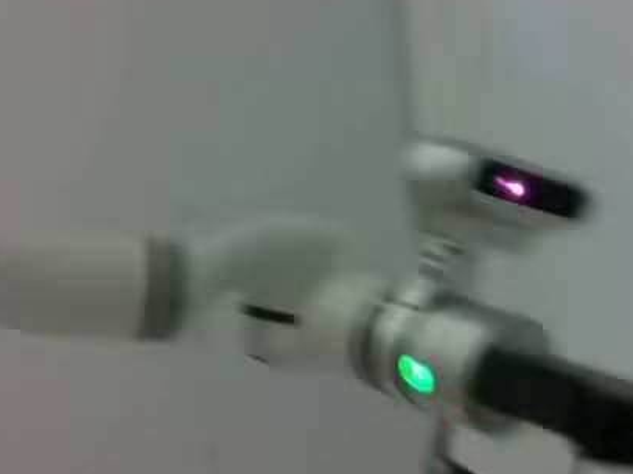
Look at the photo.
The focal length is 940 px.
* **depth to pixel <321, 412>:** 1.5 meters
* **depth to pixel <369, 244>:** 1.4 meters
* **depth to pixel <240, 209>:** 1.4 meters
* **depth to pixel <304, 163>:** 1.4 meters
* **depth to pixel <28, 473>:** 1.5 meters
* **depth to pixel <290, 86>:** 1.4 meters
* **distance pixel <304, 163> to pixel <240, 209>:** 0.1 meters
